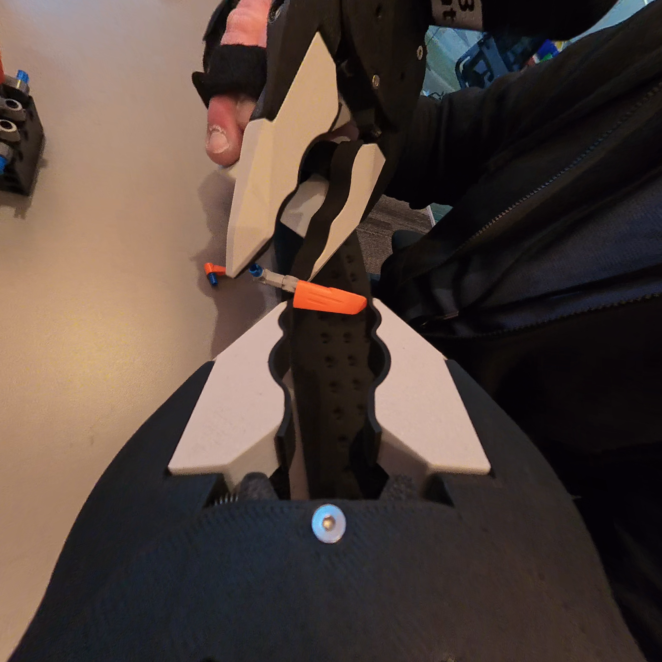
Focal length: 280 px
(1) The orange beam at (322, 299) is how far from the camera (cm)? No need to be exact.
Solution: I'd estimate 15 cm.
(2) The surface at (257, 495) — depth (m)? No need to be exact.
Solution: About 0.06 m.
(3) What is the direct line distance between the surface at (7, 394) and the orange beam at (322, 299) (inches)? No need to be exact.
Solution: Just about 7 in.
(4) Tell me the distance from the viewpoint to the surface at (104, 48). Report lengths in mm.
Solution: The camera is 235 mm from the surface at (104, 48).
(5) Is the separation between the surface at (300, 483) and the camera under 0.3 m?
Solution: Yes.
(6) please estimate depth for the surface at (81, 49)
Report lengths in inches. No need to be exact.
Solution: 9 in.
